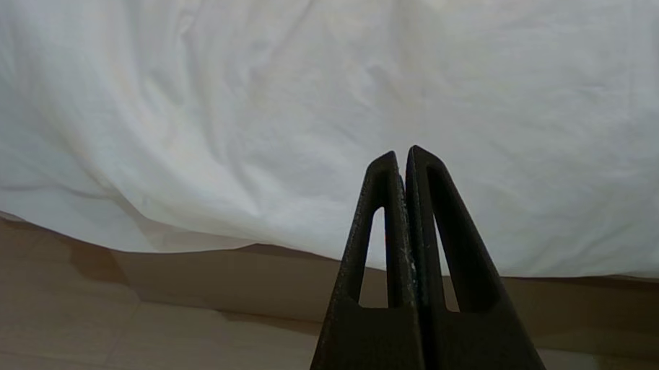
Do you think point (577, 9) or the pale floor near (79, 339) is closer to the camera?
point (577, 9)
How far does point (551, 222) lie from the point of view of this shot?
~34.7 cm
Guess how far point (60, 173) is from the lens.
~61.4 cm
